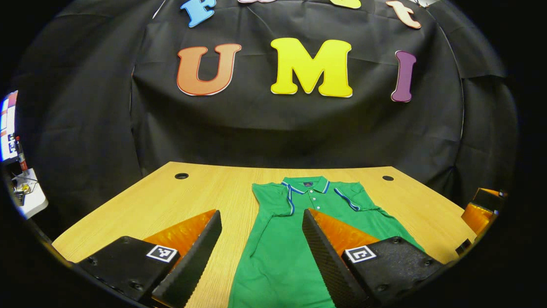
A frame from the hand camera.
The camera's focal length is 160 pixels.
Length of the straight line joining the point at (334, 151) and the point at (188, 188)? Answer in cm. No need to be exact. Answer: 61 centimetres
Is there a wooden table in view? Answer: Yes
